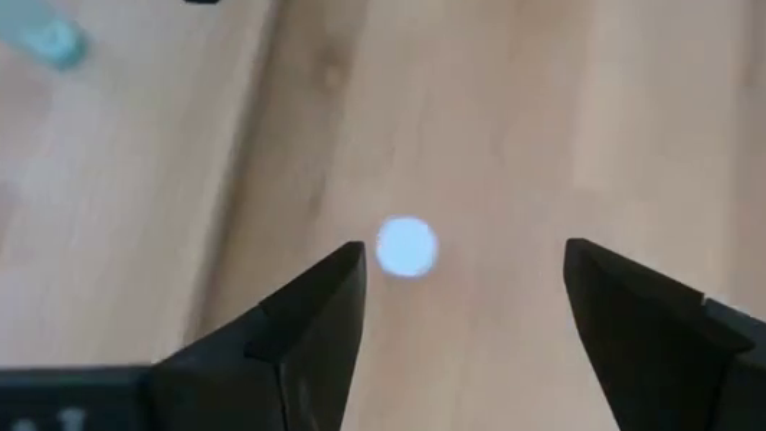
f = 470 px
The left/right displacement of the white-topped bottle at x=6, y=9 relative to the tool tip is 18.8 centimeters to the left.
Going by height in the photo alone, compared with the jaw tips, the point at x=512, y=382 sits lower.
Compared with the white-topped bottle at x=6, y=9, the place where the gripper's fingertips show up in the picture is lower.
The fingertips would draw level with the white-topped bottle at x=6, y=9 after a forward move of 10.9 centimeters.
